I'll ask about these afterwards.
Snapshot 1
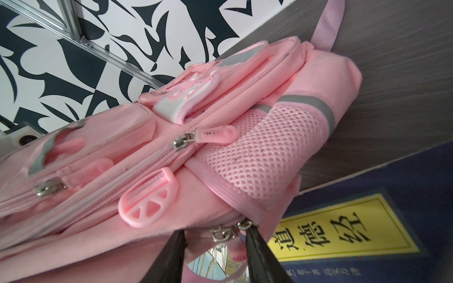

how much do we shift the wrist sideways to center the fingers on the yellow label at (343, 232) right 8.5 cm
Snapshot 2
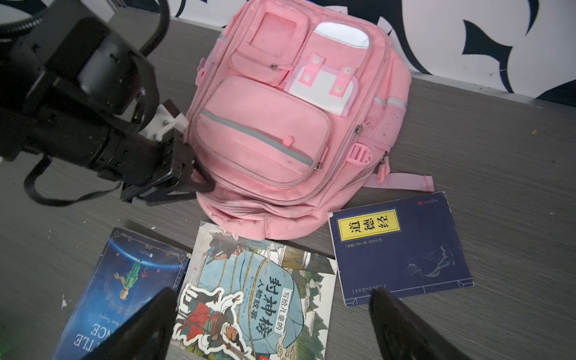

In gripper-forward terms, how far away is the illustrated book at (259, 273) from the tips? approximately 16.3 cm
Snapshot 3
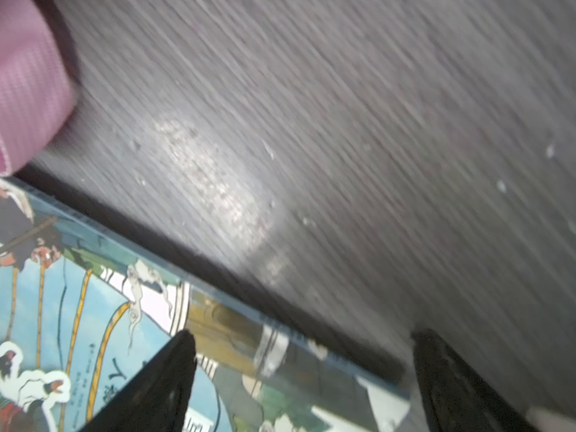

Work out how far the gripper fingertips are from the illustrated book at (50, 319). approximately 13.5 cm
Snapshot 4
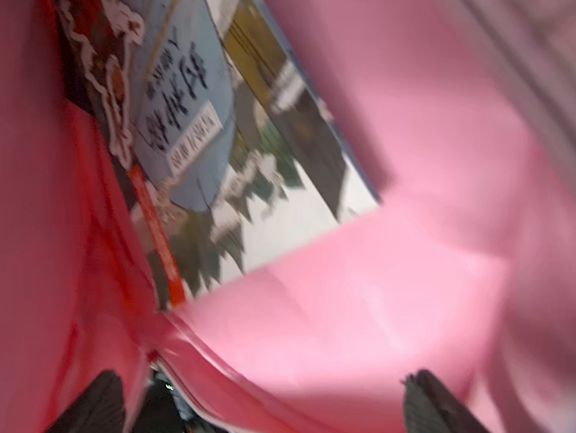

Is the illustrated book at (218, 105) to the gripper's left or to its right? left
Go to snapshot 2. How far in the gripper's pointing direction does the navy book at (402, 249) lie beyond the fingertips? approximately 16.1 cm
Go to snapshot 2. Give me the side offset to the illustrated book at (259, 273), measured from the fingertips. left 4.0 cm
